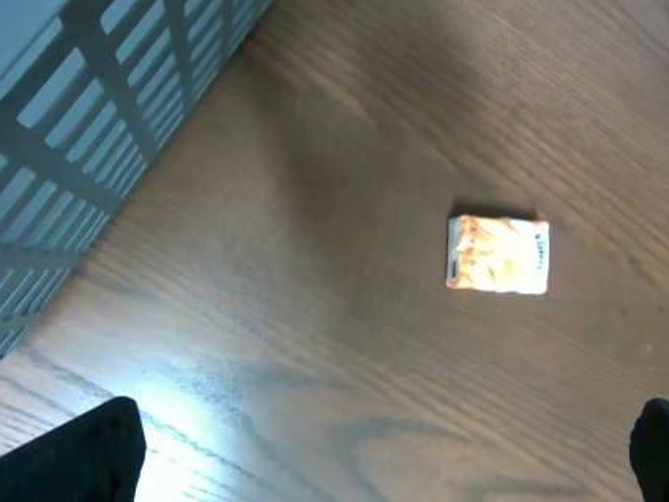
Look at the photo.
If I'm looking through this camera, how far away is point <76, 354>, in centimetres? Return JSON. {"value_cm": 34}
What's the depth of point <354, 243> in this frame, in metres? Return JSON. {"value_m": 0.38}
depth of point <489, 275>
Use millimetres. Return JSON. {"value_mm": 362}
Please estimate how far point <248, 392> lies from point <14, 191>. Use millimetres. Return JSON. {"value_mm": 210}
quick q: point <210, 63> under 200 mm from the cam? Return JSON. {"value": false}
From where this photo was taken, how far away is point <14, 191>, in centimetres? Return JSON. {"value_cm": 19}
